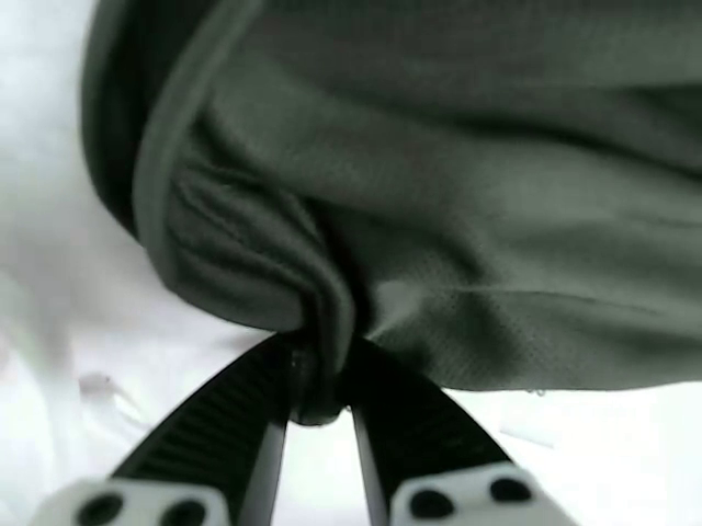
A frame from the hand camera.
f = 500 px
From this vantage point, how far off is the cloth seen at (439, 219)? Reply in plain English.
In camera coordinates, the cloth seen at (439, 219) has a depth of 11.2 centimetres.
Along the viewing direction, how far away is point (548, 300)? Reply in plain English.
By my estimate, point (548, 300) is 12.7 centimetres from the camera.
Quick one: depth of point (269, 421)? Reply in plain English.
In this image, the depth of point (269, 421) is roughly 9.4 centimetres.
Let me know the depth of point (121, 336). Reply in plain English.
From where the picture was taken, point (121, 336) is about 12.5 centimetres away.
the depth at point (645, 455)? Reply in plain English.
From the viewpoint of this photo, point (645, 455) is 16.3 centimetres away.
